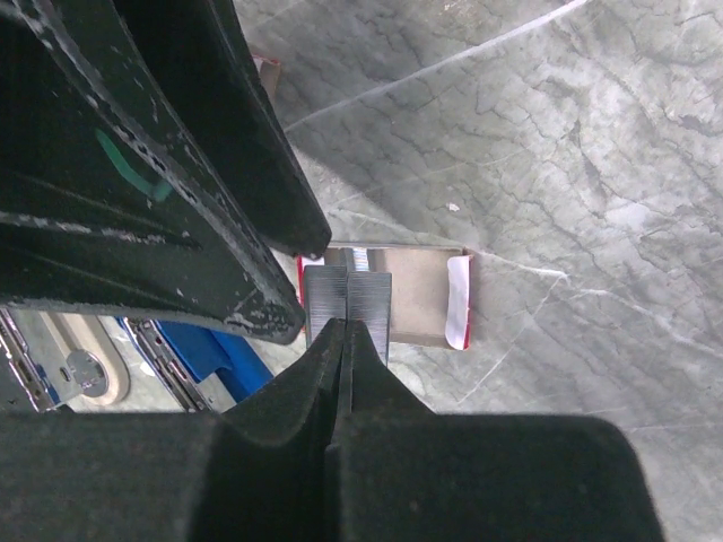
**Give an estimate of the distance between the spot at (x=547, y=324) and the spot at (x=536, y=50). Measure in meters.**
It comes to 0.10 m.

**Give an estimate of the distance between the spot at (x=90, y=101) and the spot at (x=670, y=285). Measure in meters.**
It comes to 0.17 m.

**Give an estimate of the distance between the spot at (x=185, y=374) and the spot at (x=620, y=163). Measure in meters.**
It comes to 0.19 m.

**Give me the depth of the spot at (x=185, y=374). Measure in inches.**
About 8 in from the camera.

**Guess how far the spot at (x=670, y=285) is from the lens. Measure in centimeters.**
It's 16 cm away.

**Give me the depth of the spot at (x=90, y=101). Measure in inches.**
Estimated at 3 in.

